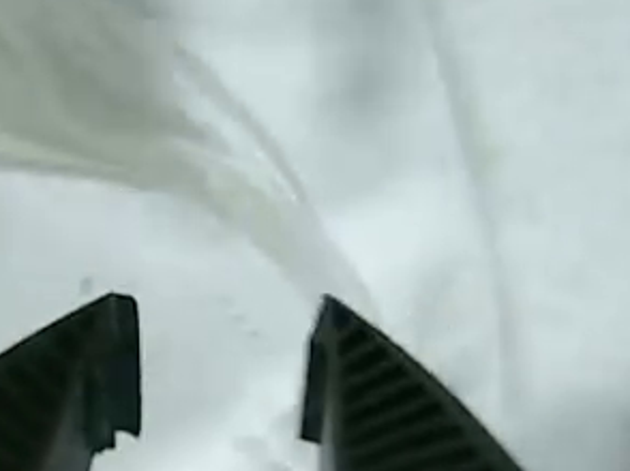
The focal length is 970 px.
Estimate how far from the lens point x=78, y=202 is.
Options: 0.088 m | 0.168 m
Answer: 0.168 m
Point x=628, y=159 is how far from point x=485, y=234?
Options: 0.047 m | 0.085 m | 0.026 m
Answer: 0.026 m
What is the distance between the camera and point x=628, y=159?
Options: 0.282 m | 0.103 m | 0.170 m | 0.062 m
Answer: 0.170 m
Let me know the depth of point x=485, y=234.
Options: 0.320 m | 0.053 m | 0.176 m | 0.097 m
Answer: 0.176 m
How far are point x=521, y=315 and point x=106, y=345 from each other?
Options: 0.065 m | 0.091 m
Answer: 0.091 m
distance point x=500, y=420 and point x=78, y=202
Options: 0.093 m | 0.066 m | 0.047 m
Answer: 0.093 m
